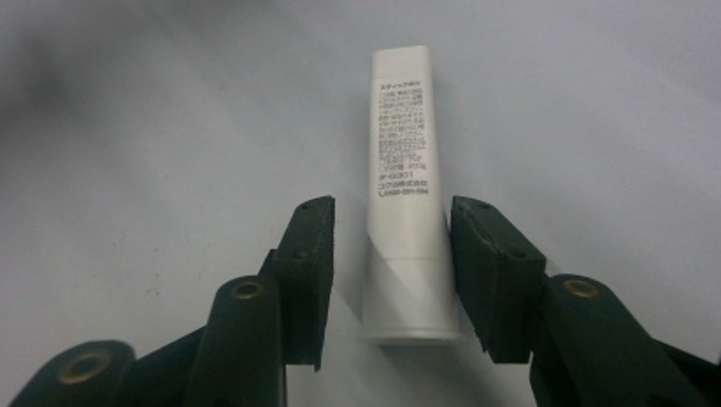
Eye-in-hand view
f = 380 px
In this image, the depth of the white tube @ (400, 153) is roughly 4.2 inches.
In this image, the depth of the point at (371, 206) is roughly 4.1 inches.
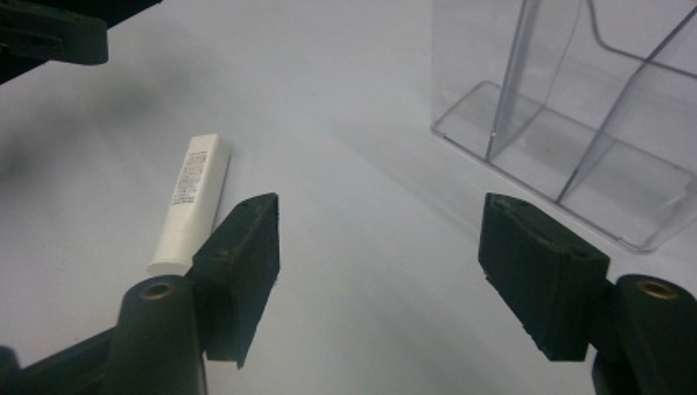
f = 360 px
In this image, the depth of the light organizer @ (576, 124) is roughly 6.2 inches.
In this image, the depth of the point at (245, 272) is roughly 2.8 inches.
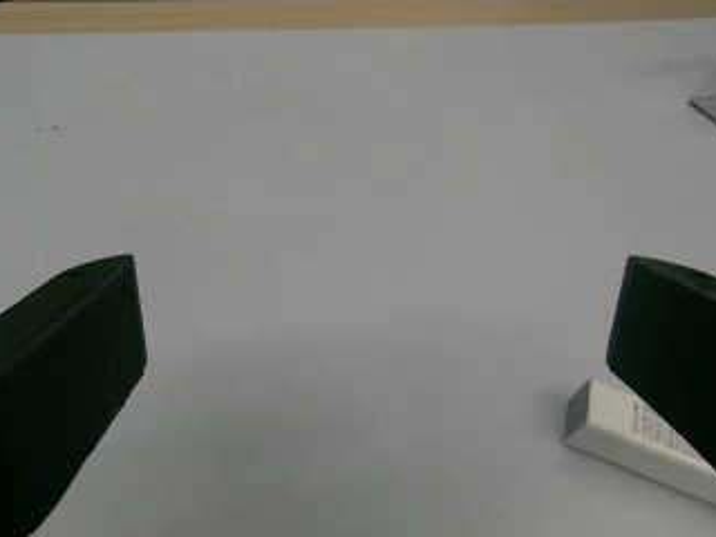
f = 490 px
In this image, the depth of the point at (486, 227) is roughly 9.9 inches.
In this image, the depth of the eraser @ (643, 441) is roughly 6.5 inches.
